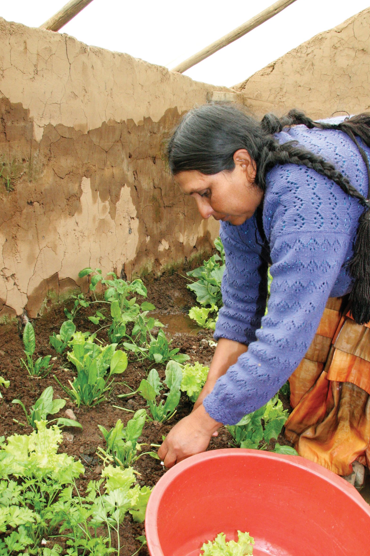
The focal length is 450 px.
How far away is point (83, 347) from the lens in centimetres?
226

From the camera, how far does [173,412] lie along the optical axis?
215 cm

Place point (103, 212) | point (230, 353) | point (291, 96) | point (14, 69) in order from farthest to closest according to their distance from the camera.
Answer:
point (291, 96) > point (103, 212) > point (14, 69) > point (230, 353)

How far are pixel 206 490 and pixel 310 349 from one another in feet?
3.03

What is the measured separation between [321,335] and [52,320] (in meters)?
1.57

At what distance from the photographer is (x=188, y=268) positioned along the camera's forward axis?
426cm

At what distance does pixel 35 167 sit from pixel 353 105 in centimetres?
325

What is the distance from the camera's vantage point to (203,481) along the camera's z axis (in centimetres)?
156

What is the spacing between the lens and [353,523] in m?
1.46

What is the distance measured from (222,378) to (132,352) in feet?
4.33

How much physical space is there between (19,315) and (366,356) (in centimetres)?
184

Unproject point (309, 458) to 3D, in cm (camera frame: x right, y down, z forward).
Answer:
(61, 88, 218)

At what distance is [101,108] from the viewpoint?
9.53 feet

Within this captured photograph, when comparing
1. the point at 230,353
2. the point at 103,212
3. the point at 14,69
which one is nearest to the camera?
the point at 230,353

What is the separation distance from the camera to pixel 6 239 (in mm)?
2407

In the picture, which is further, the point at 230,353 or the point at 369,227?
the point at 230,353

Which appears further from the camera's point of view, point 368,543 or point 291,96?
point 291,96

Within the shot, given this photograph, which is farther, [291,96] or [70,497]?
[291,96]

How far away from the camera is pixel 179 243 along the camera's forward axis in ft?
13.4

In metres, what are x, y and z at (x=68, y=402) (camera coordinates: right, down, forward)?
(-0.55, 0.59, 2.15)

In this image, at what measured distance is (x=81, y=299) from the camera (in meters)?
2.88

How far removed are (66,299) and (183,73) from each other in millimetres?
2579

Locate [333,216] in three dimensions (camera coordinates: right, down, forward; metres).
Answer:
(0.44, -0.18, 1.35)
